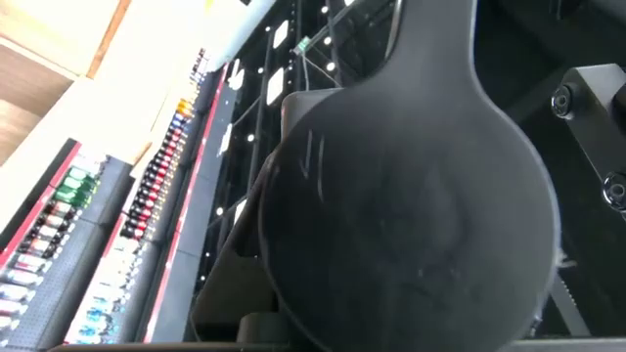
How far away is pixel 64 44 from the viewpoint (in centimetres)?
61.4

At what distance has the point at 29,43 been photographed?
611mm

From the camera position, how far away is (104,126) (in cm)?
77.1

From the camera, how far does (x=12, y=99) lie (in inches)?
26.22

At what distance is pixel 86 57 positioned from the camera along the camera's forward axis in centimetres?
63.4

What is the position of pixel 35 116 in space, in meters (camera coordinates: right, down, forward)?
(-0.610, -0.126, 0.687)

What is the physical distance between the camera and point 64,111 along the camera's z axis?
583mm

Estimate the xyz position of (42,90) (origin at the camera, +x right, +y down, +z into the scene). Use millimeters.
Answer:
(-572, -176, 661)

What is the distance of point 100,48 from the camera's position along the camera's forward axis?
2.041ft

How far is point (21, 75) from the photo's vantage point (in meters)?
0.63

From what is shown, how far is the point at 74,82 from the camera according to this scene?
633 millimetres
